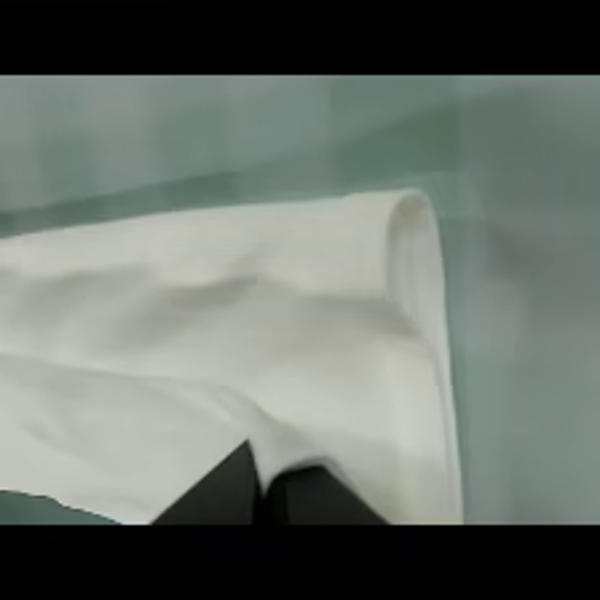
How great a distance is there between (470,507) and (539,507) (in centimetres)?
2.3

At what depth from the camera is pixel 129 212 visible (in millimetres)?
266

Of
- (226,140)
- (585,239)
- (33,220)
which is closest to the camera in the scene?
(585,239)

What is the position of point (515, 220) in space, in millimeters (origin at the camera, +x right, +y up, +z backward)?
(68, 30, -164)

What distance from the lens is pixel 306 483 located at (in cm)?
15.3

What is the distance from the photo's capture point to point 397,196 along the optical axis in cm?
17.6

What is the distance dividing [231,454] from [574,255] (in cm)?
10.6

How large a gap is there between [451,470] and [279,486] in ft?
0.219

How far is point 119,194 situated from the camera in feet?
0.873

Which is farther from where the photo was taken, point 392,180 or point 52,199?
point 52,199

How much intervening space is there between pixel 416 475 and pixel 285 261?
3.18 inches

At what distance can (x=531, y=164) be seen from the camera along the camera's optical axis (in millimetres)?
157

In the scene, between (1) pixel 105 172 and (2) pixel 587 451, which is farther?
(1) pixel 105 172

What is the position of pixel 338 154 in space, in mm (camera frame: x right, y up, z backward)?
(24, 56, -191)

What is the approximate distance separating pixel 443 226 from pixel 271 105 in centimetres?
6.9

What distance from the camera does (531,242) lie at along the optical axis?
163 mm

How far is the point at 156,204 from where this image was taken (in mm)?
254

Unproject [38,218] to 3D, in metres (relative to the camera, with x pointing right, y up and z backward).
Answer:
(-0.112, 0.058, -0.311)

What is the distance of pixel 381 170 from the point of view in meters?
0.184

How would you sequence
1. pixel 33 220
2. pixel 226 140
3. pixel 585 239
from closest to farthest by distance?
pixel 585 239 < pixel 226 140 < pixel 33 220

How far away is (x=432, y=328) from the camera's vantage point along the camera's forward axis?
18.5cm

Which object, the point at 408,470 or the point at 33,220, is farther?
the point at 33,220

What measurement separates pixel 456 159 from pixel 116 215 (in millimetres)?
157
